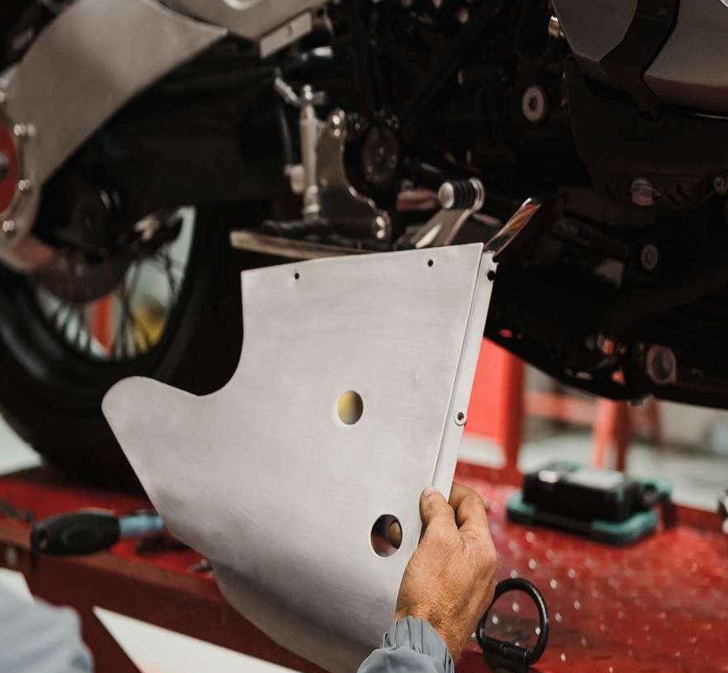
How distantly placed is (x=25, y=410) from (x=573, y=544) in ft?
3.02

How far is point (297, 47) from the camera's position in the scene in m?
1.57

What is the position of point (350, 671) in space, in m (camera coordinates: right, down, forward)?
(-0.01, 0.34, 1.15)

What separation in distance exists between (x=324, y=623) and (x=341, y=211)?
1.86 feet

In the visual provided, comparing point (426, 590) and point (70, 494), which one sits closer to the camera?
point (426, 590)

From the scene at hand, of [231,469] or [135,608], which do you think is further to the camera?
[135,608]

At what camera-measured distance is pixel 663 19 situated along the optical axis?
106cm

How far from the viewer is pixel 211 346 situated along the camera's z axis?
167 cm

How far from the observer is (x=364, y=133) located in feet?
4.72

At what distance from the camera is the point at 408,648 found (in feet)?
2.80

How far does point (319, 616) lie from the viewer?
1.13 m

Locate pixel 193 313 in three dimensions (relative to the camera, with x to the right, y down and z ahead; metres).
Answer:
(-0.25, -0.03, 1.68)

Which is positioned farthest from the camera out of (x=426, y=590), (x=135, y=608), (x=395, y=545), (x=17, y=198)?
(x=17, y=198)

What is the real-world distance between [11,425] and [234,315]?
0.53 m

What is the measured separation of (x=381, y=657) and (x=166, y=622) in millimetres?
694

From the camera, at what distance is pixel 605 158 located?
3.92 feet

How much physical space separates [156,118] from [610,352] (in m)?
0.76

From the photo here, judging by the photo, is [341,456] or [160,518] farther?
[160,518]

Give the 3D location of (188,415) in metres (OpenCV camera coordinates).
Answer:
(-0.20, 0.09, 1.30)

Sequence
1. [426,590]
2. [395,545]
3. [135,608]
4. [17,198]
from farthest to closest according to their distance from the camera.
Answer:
1. [17,198]
2. [135,608]
3. [395,545]
4. [426,590]

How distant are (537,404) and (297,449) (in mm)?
3066

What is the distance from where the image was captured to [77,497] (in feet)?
5.93

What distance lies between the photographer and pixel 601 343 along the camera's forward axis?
53.6 inches
